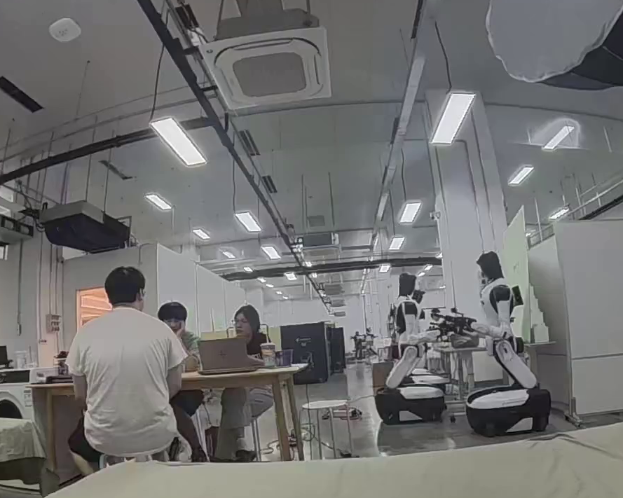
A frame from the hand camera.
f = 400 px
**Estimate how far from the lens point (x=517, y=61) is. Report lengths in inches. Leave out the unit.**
53

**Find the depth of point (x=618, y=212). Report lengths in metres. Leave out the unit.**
7.12

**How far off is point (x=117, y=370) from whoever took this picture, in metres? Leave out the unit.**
1.55

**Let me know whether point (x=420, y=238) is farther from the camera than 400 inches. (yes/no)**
no

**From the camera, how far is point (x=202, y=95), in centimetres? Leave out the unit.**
407

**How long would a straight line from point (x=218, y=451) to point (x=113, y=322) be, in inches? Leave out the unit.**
50

